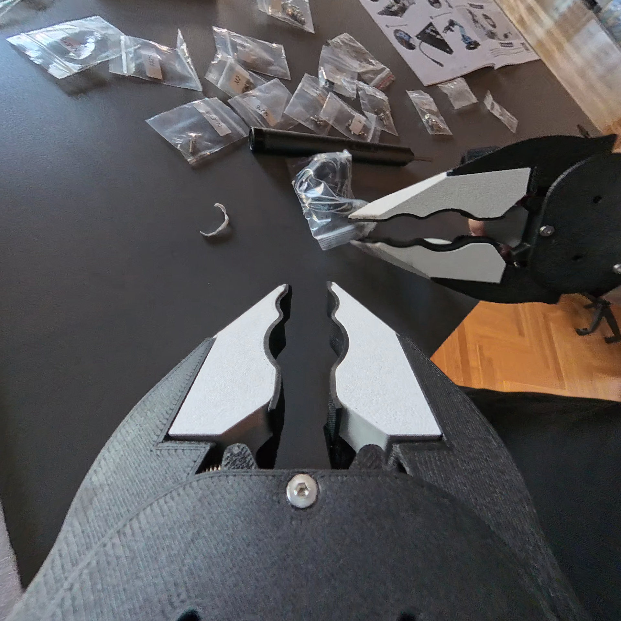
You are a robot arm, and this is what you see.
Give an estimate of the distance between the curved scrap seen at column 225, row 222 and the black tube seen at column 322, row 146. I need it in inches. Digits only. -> 4.2
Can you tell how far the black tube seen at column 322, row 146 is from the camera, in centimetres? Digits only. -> 21.3
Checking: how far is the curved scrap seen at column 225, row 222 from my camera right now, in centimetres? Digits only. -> 17.6
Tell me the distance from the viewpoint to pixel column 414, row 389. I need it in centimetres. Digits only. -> 7.5
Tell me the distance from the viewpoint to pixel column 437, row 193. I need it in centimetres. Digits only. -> 16.0
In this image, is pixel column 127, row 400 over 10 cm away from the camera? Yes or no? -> yes
